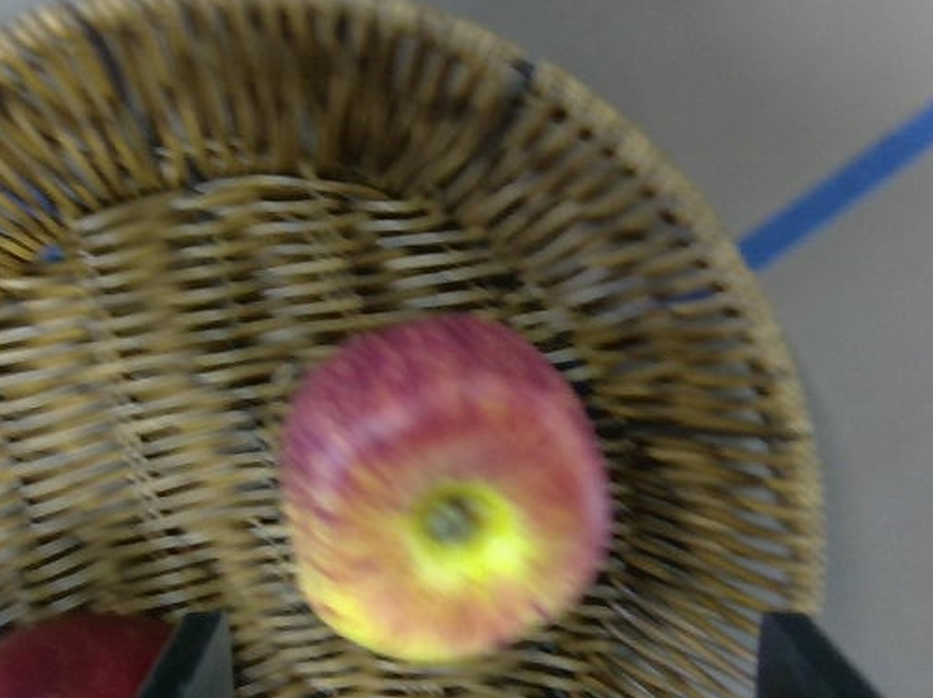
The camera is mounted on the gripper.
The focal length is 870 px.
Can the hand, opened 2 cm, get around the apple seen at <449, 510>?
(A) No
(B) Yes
(A) No
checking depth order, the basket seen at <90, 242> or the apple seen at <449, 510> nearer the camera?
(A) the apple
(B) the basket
(A) the apple
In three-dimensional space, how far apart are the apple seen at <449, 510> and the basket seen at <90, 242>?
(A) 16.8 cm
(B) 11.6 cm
(B) 11.6 cm
